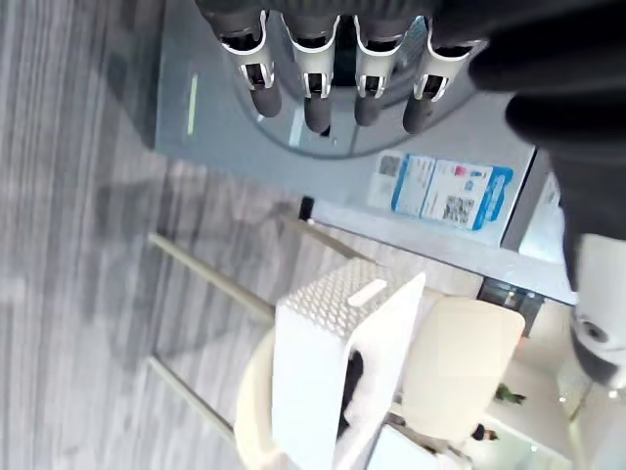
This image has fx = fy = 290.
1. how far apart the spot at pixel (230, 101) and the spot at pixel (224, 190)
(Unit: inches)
15 in
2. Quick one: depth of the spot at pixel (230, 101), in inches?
19 in
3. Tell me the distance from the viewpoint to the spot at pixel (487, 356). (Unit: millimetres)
689 mm
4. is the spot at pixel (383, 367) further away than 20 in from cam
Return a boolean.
True
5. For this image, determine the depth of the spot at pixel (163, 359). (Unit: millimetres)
820 mm
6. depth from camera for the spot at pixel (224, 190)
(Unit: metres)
0.81 m
